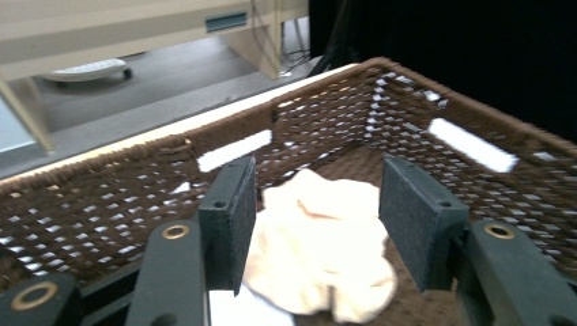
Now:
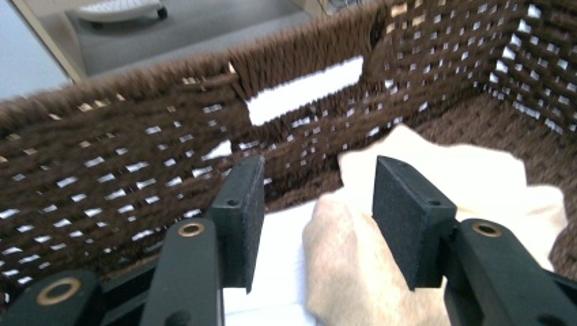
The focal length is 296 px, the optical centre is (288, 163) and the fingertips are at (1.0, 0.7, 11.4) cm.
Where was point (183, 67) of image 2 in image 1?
[161, 142]
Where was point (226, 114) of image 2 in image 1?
[185, 166]
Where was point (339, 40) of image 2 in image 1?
[251, 122]
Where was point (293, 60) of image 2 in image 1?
[223, 135]
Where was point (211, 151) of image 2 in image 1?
[176, 188]
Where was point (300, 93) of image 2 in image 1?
[230, 152]
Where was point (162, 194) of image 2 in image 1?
[145, 217]
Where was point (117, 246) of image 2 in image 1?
[110, 256]
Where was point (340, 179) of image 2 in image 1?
[263, 205]
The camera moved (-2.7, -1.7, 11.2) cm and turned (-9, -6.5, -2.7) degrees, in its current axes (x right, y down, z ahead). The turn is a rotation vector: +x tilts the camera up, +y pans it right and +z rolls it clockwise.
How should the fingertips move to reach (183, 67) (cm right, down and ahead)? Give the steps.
In image 1: (161, 142)
Lens distortion: small
Without the rotation = (161, 142) rotated by (9, 6.5, 2.7) degrees = (199, 91)
Disparity in y = 91 - 67 = 24 px
Pixels from centre = 91 - 163 = -72 px
Depth = (focal length × move down - pixels from centre × move ahead) / disparity = (296 × (-1.7) - (-72) × 11.2) / 24 = (-503.2 - (-806.4)) / 24 = 303.2 / 24 = 12.6 cm
Right of the camera = (x - centre x) × depth / focal length = (183 - 288) × 12.6 / 296 = -4.5 cm
Down from the camera = (y - centre y) × depth / focal length = (67 - 163) × 12.6 / 296 = -4.1 cm
From the fingertips = (right, down, depth) - fingertips = (-4.5, -4.1, 12.6) - (1.0, 0.7, 11.4) = (-5.5, -4.8, 1.2) cm
Between the fingers? no
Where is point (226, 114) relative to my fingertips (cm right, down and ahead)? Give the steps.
In image 1: (185, 166)
Lens distortion: small
Without the rotation = (185, 166) rotated by (9, 6.5, 2.7) degrees = (221, 116)
Disparity in x = 221 - 226 = -5 px, too small to triangulate
Depth by eye ≈ 14.7 cm
Right of the camera = (x - centre x) × depth / focal length = (226 - 288) × 14.7 / 296 = -3.1 cm
Down from the camera = (y - centre y) × depth / focal length = (114 - 163) × 14.7 / 296 = -2.4 cm
From the fingertips = (right, down, depth) - fingertips = (-3.1, -2.4, 14.7) - (1.0, 0.7, 11.4) = (-4.1, -3.1, 3.3) cm
Between the fingers? no
